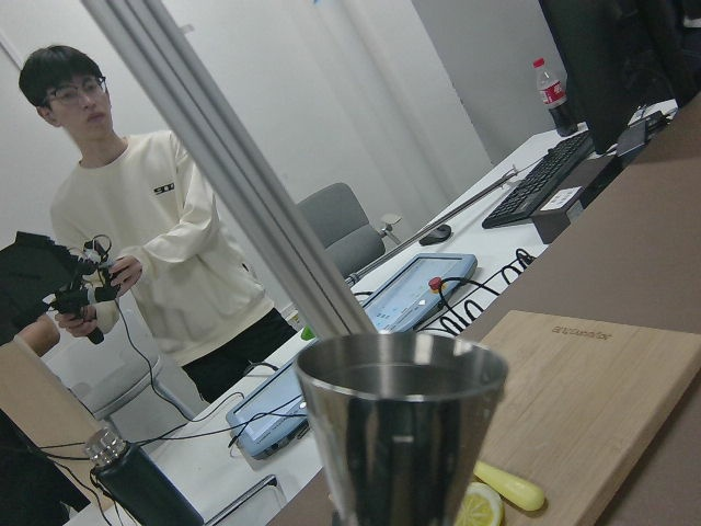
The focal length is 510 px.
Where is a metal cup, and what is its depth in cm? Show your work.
Position in the image: (402, 402)
Opposite edges: (312, 429), (486, 429)
Size in the image = 486 - 312 = 174 px
Real size ≈ 7.0 cm
Depth = focal length · real size / size in the image = 510 · 7.0 / 174 = 20.5 cm
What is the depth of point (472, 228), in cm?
131.5
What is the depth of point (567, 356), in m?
0.535
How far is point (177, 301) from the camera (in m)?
1.414
